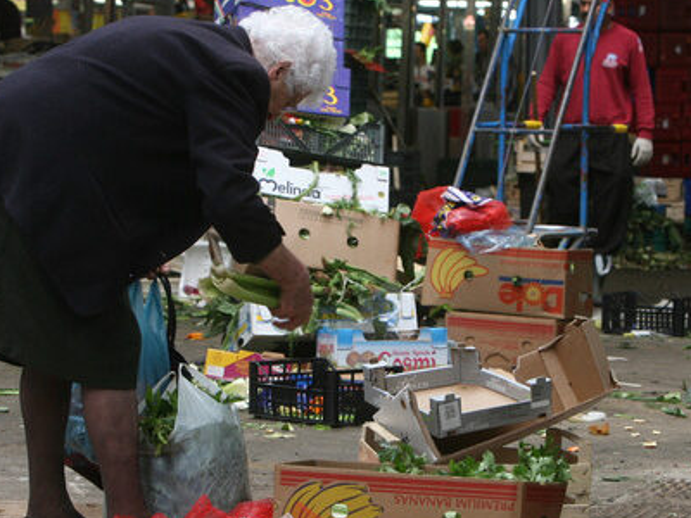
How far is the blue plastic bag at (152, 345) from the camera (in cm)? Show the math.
Endpoints: (145, 279), (155, 387)
Real span ≈ 32.7 cm
Span in the image = √((155 − 145)² + (387 − 279)²) = 108 px
Focal length ≈ 3030 px
Depth = focal length × real span ÷ span in the image = 3030 × 32.7 ÷ 108 = 917.4 cm
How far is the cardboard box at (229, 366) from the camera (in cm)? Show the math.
Endpoints: (205, 353), (262, 357)
Real span ≈ 28.1 cm
Span in the image = √((262 − 205)² + (357 − 353)²) = 57 px
Depth = focal length × real span ÷ span in the image = 3030 × 28.1 ÷ 57 = 1493.7 cm
